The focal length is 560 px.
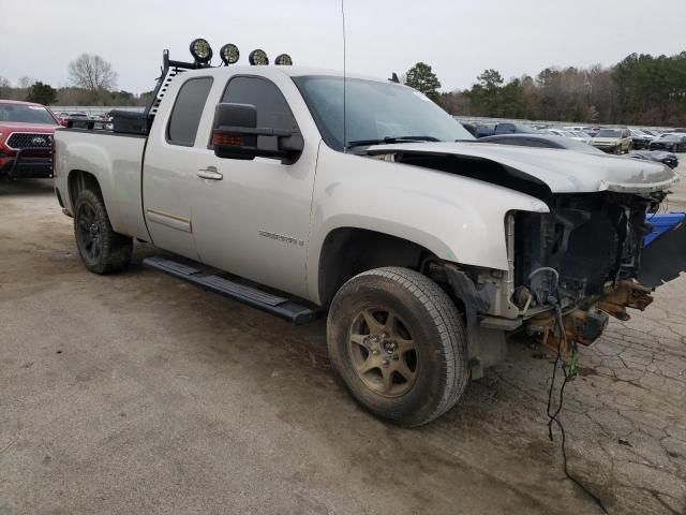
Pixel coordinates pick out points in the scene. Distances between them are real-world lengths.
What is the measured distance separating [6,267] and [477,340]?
508cm

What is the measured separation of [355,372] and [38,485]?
1588mm

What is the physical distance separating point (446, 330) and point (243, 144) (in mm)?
1460

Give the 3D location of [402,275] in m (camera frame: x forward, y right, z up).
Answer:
(2.84, 0.30, -0.09)

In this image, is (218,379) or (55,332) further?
(55,332)

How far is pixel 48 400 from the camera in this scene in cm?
312

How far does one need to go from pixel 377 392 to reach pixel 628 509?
1.26m

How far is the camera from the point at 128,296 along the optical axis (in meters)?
4.93

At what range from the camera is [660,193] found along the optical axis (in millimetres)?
3061

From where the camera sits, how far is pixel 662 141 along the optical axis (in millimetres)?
38562

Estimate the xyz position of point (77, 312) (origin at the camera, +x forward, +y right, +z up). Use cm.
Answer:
(450, -214, -45)

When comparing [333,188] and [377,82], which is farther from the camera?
[377,82]

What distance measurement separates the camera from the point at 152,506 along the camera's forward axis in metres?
2.33

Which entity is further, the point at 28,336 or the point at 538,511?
the point at 28,336

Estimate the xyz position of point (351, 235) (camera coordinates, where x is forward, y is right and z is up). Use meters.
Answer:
(3.15, 0.05, 0.12)

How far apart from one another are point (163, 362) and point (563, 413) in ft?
8.21

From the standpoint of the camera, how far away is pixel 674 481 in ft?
8.57

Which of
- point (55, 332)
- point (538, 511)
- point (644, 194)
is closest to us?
point (538, 511)

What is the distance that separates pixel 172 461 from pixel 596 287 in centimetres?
242

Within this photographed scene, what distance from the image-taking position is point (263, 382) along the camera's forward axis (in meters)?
3.44

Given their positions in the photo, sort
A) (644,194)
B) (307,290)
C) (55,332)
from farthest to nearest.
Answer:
(55,332), (307,290), (644,194)

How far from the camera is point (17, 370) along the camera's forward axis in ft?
11.4

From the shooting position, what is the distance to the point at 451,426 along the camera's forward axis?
3.03 m
